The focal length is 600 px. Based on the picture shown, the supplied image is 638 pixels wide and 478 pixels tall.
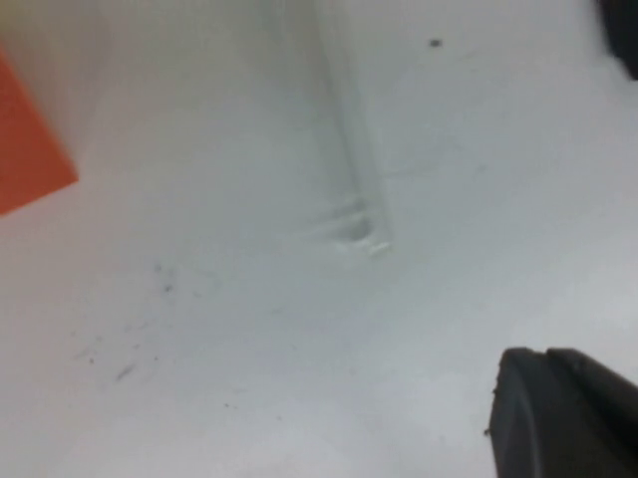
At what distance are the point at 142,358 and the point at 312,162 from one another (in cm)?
7.8

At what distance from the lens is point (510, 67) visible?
0.20 m

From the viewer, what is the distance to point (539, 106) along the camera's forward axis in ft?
0.66

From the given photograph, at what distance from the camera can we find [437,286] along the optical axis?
8.05 inches

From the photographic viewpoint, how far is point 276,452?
0.20m

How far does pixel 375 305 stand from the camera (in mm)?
199

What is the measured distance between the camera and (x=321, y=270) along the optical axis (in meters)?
0.19

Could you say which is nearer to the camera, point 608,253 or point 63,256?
point 63,256

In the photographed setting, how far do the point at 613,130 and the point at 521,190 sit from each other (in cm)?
4.0

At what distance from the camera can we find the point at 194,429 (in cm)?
19.0

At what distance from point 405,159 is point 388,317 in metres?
0.05

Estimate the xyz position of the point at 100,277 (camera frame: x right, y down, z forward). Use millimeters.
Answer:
(-60, 9, 173)

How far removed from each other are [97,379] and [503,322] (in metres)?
0.14

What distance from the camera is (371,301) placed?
19.9cm

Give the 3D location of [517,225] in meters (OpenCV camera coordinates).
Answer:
(0.070, -0.007, 0.208)
